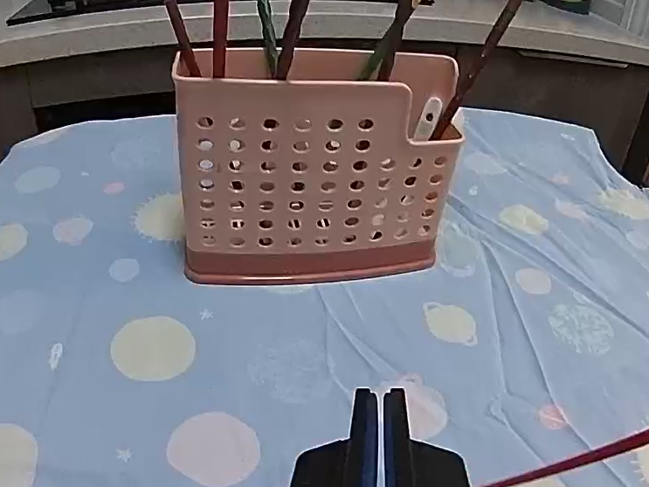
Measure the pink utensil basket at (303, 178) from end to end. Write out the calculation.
True size ≈ 17.8 cm
Edge pixels: (180, 167), (456, 162)
Apparent size = sqrt((456 - 180)^2 + (167 - 162)^2) = 276 px
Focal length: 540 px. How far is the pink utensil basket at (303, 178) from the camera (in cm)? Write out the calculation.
Distance = focal length * true size / apparent size = 540 * 17.8 / 276 = 34.8 cm
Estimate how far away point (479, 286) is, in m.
0.39
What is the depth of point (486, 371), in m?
0.33
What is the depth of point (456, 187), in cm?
49.9
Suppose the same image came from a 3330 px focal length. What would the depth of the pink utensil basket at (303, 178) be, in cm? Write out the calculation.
Distance = focal length * true size / apparent size = 3330 * 17.8 / 276 = 214.8 cm
